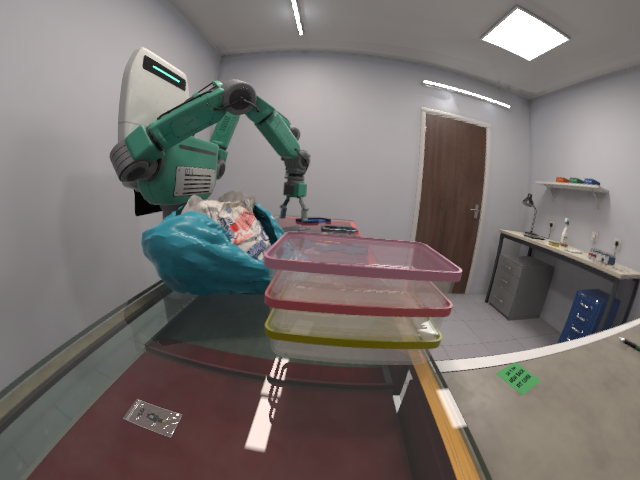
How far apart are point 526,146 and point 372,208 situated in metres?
2.209

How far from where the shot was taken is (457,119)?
2281 mm

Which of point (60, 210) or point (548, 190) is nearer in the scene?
point (60, 210)

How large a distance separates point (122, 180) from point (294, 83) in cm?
230.5

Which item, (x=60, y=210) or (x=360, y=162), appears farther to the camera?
(x=360, y=162)

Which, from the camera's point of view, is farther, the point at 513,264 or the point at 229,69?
the point at 229,69

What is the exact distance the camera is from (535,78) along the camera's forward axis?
1.617 meters

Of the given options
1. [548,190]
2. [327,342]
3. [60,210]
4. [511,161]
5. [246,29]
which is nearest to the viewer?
[327,342]

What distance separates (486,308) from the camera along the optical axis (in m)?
2.314

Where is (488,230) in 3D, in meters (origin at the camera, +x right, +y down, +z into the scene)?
(1.971, -0.111, 2.524)

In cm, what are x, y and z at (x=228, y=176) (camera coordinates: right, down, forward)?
(-97.8, -67.9, 254.1)

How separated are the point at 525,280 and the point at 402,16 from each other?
8.664 ft

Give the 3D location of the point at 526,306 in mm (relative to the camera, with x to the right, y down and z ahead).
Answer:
(2151, 693, 1972)

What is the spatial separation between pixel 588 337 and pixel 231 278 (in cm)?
64.0

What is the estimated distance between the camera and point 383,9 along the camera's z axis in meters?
1.370

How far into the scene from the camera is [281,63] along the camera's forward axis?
2.253 m

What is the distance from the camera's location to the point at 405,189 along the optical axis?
2488 mm

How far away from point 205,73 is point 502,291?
3.835 m

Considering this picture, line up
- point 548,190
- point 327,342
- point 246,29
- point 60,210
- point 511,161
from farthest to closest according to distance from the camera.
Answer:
point 511,161
point 548,190
point 246,29
point 60,210
point 327,342

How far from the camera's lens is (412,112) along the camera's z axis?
2.309 m

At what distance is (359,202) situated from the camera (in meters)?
2.540

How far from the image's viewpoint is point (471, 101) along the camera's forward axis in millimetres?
2223

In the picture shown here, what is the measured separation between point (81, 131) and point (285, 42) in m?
2.082
